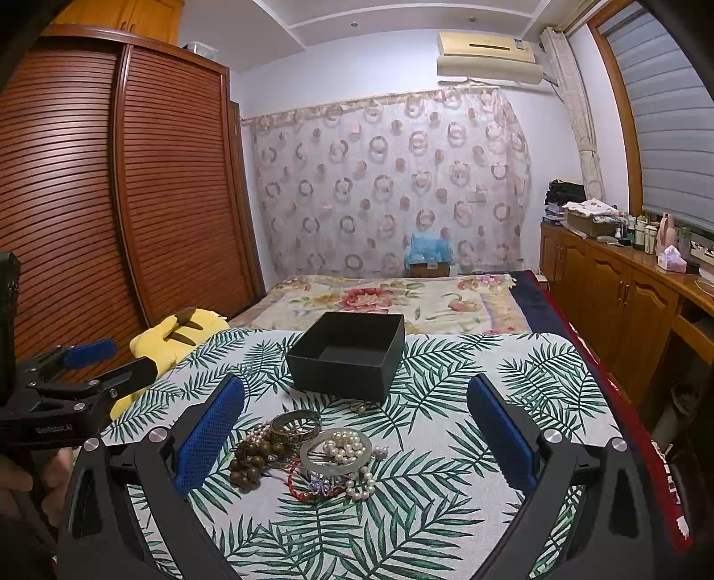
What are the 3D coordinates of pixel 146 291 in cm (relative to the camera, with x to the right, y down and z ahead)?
(-76.8, -3.6, 79.2)

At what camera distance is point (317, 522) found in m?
0.179

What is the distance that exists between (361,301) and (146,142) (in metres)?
1.235

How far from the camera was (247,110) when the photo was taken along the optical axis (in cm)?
197.8

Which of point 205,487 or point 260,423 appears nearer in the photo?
point 205,487

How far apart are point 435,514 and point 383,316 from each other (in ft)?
0.940

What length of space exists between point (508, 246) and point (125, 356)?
2487mm

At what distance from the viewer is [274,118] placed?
6.432 ft

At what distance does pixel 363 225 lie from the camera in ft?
7.204

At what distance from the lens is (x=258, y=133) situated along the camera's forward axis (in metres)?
2.034

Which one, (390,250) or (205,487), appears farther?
(390,250)

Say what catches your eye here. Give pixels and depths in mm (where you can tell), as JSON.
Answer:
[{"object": "metal cuff", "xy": [297, 424], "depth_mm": 297}, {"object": "red cord", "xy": [308, 491]}, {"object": "pale bangle", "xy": [336, 464]}, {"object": "black box", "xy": [348, 357]}, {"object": "palm-print cloth", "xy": [446, 482], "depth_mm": 201}]

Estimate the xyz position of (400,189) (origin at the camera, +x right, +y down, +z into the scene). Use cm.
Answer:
(34.9, -88.2, 203.9)

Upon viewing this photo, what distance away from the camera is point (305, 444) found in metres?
0.249

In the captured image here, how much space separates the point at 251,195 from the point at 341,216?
33.72 inches

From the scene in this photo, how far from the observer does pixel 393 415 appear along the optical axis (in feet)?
0.968

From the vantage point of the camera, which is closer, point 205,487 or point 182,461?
point 182,461

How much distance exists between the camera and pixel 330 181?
2107 mm
